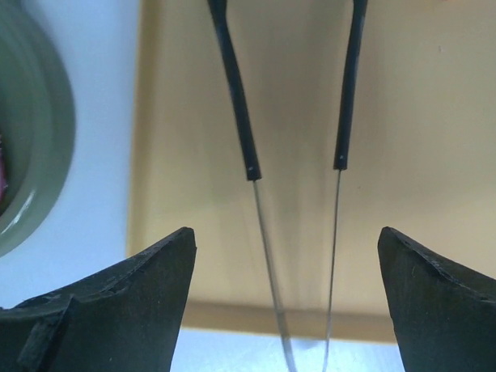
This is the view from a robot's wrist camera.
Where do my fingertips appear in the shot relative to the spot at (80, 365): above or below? above
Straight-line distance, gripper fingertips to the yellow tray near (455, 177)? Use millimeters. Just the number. 100
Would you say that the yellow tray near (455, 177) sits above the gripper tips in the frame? yes
